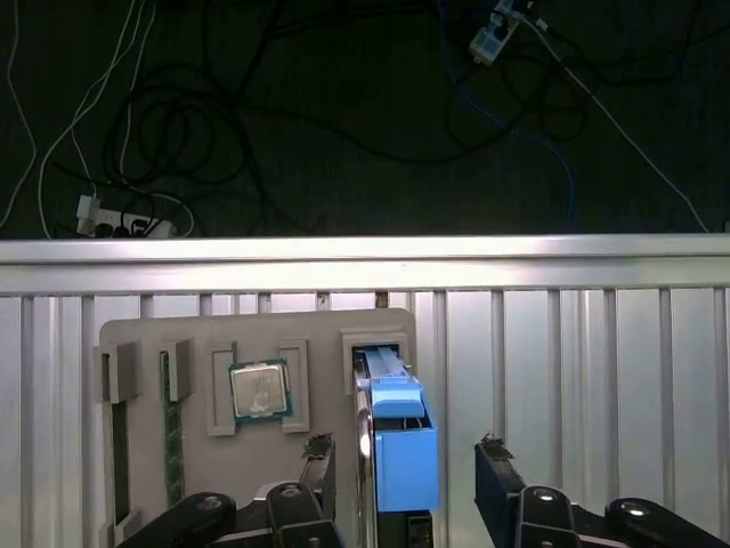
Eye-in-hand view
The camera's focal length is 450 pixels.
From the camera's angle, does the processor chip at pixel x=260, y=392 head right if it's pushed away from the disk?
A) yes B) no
B) no
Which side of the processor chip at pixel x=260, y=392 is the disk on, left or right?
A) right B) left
A) right
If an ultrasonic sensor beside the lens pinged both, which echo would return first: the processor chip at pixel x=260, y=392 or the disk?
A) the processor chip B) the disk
B) the disk
